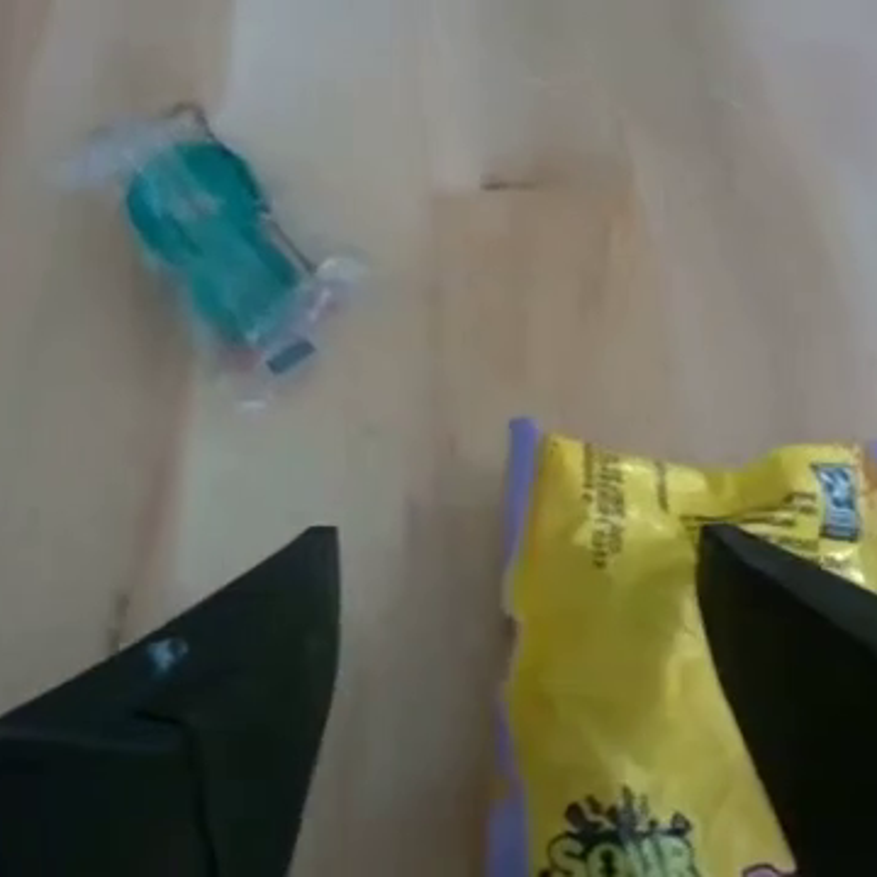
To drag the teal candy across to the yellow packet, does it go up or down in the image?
down
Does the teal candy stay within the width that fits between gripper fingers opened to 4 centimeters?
yes
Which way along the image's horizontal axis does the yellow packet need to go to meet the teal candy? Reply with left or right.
left
